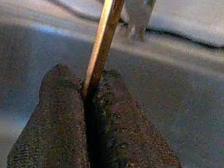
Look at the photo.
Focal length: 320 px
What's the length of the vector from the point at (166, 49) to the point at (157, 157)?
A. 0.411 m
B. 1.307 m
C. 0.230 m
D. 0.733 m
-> A
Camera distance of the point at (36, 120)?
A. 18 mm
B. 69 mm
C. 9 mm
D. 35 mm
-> B
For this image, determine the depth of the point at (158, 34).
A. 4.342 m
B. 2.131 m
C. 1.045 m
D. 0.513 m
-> D
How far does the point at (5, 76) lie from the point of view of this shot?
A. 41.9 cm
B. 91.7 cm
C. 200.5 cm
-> A
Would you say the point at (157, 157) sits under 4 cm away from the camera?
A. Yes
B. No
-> B
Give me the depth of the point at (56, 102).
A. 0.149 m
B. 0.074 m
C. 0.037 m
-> B
